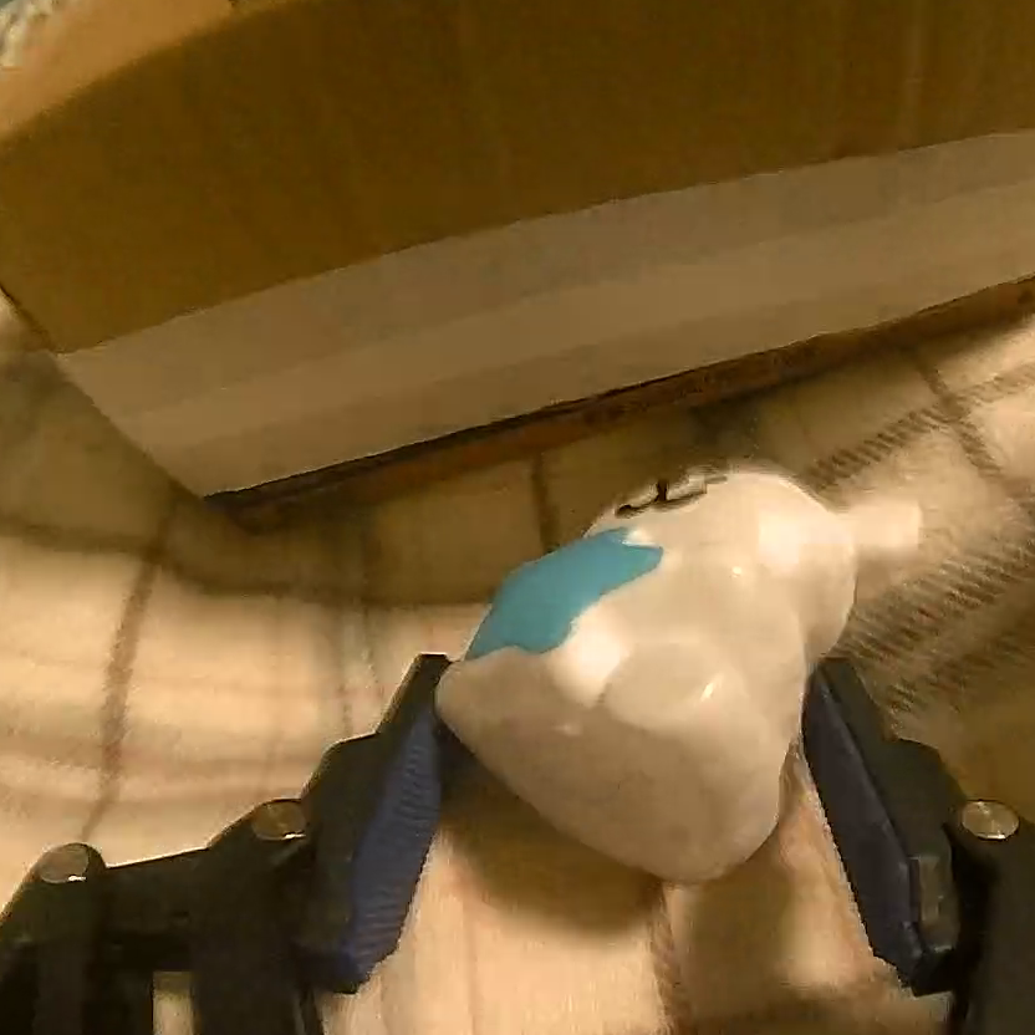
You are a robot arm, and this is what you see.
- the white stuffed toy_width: 4 cm
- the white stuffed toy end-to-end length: 6 cm
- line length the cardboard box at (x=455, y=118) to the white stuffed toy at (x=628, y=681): 7 cm
